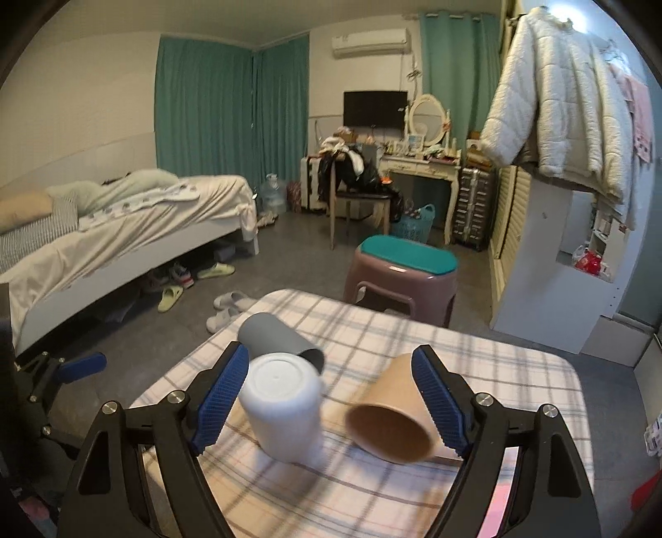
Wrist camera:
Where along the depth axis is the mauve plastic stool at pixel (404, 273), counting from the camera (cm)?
67.8 cm
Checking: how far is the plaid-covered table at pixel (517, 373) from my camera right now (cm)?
28.2 cm
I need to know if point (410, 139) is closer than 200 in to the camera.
yep
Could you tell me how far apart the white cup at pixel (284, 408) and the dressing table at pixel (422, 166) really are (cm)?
226.7 cm
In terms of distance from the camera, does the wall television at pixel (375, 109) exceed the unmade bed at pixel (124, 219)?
yep
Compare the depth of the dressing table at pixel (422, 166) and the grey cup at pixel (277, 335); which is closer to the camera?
the grey cup
